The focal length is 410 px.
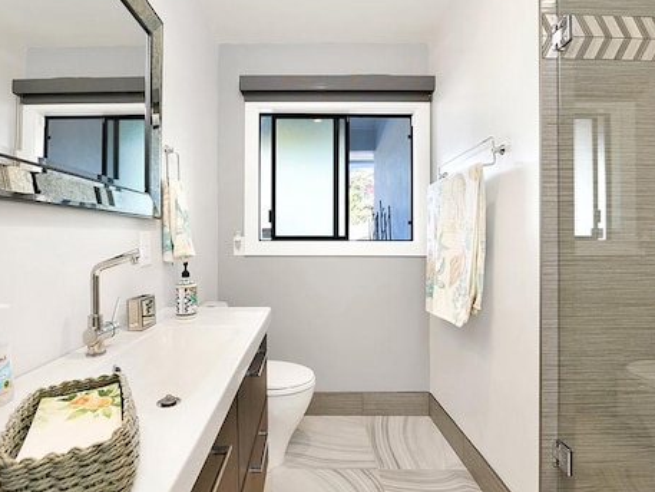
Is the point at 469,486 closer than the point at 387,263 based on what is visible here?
Yes

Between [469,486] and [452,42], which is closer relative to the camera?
[469,486]

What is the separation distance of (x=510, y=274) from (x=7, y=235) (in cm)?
163

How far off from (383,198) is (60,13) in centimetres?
226

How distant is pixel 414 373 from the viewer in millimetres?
2683

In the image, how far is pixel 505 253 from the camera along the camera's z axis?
5.63ft

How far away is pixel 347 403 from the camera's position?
8.66 ft

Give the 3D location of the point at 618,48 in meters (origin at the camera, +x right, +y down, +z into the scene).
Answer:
(0.95, -0.65, 1.41)

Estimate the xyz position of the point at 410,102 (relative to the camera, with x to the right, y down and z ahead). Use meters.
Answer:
(0.52, -0.91, 2.64)

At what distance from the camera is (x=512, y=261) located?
1657 mm

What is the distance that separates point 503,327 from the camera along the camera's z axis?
172cm

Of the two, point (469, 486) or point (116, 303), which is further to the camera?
point (469, 486)

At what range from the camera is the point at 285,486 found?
1872 millimetres

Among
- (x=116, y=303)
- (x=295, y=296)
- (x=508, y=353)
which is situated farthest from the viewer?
(x=295, y=296)

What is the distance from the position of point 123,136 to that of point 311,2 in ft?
4.70

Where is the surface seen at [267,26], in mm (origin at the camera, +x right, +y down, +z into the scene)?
(-365, -1310, 2435)

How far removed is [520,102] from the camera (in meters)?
1.58

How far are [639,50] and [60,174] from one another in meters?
1.79

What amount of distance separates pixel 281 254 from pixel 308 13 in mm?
1414

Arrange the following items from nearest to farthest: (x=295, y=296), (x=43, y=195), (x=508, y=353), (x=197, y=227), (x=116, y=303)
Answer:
(x=43, y=195) → (x=116, y=303) → (x=508, y=353) → (x=197, y=227) → (x=295, y=296)

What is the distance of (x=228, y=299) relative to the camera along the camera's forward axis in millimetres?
2620

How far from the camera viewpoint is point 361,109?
267cm

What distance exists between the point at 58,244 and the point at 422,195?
6.89ft
